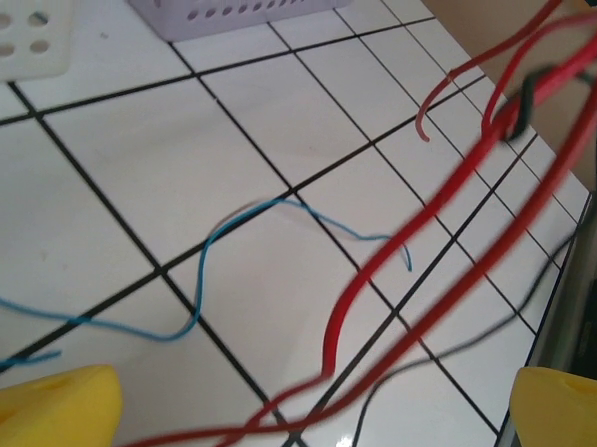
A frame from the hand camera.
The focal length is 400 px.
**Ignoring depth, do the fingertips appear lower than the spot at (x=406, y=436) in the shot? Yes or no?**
no

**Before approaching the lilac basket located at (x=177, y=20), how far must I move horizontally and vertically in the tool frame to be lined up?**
left 8.5 cm, then up 8.7 cm

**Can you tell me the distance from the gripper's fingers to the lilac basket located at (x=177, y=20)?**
about 24.3 cm

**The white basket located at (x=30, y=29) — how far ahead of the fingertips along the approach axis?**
about 12.7 cm

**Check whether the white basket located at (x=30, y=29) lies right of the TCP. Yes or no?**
no

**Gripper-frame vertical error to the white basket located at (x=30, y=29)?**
up 7.9 cm

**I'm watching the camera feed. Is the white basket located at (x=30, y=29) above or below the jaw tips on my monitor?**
above

